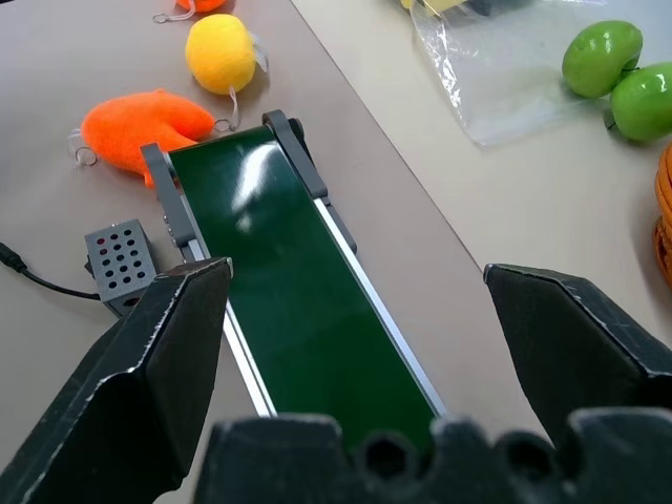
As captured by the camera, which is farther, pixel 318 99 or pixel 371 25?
pixel 371 25

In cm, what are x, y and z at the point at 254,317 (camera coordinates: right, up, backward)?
(-4.6, -4.1, -25.1)

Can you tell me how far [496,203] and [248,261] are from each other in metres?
0.254

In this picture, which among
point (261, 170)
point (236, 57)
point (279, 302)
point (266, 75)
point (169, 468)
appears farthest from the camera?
point (266, 75)

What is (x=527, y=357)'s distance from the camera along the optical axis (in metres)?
0.085

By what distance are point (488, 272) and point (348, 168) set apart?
0.312 metres

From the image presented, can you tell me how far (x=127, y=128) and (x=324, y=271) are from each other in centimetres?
21.2

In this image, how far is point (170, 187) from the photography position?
0.288 m

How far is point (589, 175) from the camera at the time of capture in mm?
425

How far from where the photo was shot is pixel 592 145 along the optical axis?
44.7 centimetres

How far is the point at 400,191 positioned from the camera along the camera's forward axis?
39.5 cm

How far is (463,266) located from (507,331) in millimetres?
275

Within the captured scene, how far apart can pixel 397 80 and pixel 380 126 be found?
3.17 inches

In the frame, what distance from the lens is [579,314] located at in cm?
6.8

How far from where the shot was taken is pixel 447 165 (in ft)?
1.368

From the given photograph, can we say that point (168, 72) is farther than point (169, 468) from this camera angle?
Yes

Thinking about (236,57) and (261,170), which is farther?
(236,57)

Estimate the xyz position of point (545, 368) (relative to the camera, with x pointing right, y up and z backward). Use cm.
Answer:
(4.1, -2.2, -7.9)

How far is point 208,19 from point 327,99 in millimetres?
144

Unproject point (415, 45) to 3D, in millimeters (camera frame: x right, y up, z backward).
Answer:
(104, 252, -509)

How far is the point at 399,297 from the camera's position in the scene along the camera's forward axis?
335 millimetres

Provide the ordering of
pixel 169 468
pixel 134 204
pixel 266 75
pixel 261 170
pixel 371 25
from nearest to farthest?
pixel 169 468, pixel 261 170, pixel 134 204, pixel 266 75, pixel 371 25

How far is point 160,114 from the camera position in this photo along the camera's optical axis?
356 millimetres
